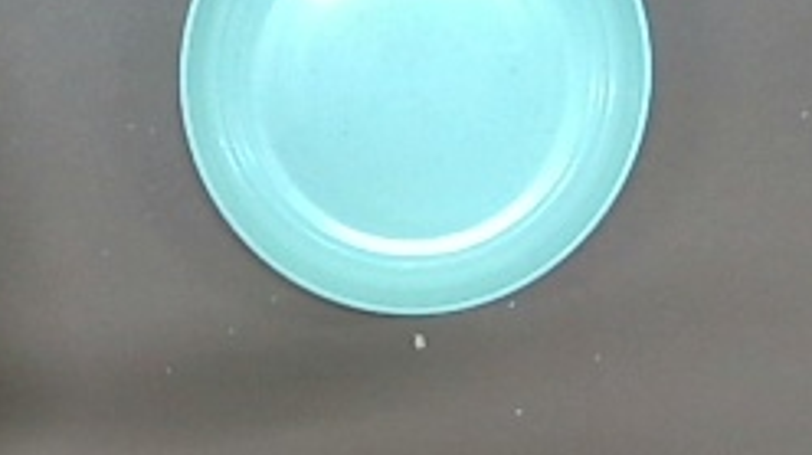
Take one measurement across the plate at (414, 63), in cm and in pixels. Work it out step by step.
Real size ≈ 19.7 cm
Opposite edges: (181, 73), (649, 73)
Apparent size = 649 - 181 = 468 px
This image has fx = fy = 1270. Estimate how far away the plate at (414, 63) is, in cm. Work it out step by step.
Distance = focal length * real size / apparent size = 1270 * 19.7 / 468 = 53.5 cm
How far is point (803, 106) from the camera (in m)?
0.561
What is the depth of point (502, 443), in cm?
60.2
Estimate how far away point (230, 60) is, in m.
0.542
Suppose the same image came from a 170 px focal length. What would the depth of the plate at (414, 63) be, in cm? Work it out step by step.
Distance = focal length * real size / apparent size = 170 * 19.7 / 468 = 7.2 cm
